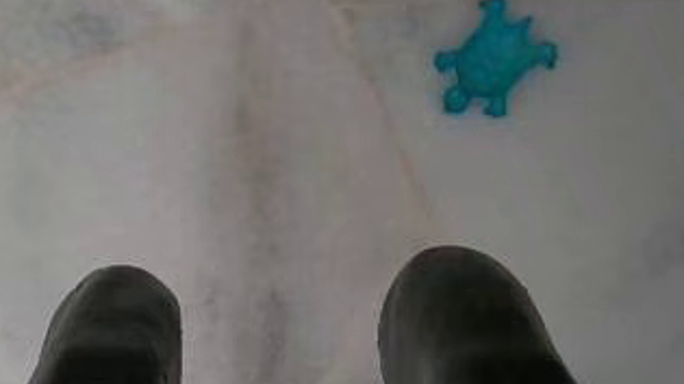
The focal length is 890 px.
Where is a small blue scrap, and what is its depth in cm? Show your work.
Position in the image: (498, 53)
Edge pixels: (446, 105), (531, 21)
Size in the image = sqrt((531 - 446)**2 + (105 - 21)**2) = 120 px
True size ~ 8.7 cm
Distance from the camera = focal length * true size / size in the image = 890 * 8.7 / 120 = 64.5 cm
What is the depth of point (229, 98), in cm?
66.1
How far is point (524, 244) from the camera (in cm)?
65.5
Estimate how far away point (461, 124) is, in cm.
66.0
